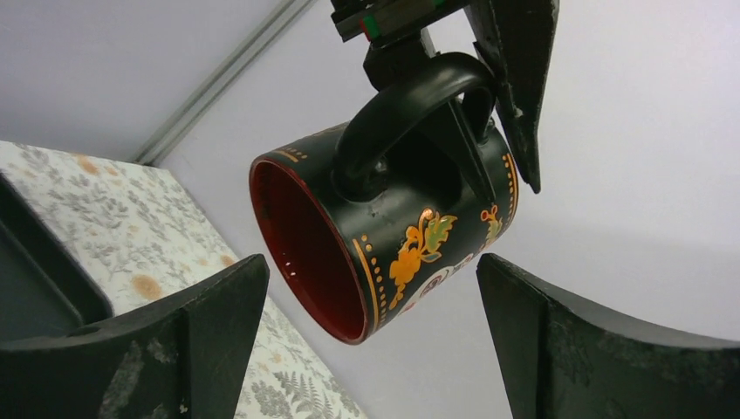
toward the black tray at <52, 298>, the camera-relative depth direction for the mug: farther
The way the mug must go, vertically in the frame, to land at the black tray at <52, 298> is down.
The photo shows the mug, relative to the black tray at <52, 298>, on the right.
